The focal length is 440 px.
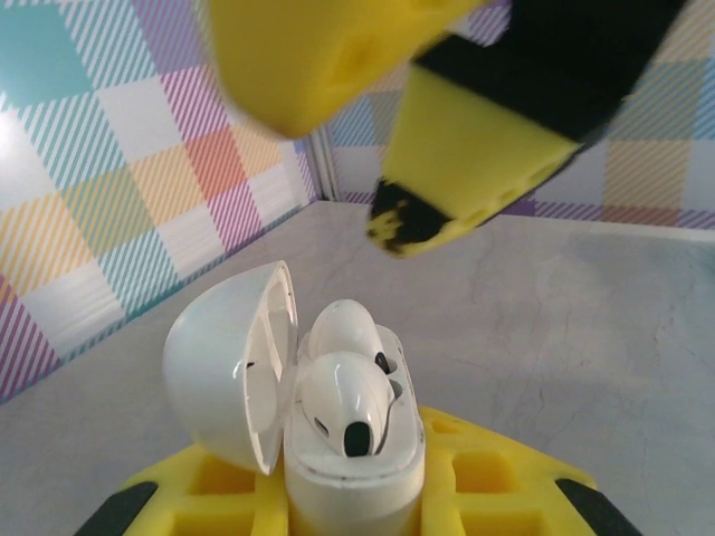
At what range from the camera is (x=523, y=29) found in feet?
0.419

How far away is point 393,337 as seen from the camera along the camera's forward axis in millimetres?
86

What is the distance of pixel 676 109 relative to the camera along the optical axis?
50.6 cm

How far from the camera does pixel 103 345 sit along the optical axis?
19.75 inches

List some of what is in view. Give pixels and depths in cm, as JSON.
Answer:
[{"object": "white charging case", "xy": [358, 475], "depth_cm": 5.3}]

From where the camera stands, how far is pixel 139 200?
1.849 feet

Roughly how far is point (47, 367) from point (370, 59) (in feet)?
1.919

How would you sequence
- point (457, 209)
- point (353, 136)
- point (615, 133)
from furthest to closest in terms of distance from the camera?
point (353, 136)
point (615, 133)
point (457, 209)

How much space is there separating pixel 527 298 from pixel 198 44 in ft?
1.789

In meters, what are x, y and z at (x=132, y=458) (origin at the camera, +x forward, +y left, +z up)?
(0.346, 0.174, -0.150)

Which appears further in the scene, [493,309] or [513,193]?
[493,309]

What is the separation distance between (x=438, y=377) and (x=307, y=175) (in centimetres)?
55.8

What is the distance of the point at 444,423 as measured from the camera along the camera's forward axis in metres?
0.075

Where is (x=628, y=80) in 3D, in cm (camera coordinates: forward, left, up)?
(11.7, -7.5, 5.1)

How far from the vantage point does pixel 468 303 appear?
44.2 cm

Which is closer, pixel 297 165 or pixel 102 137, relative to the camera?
pixel 102 137

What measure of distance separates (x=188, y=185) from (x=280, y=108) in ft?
2.032

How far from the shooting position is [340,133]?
78.9 centimetres
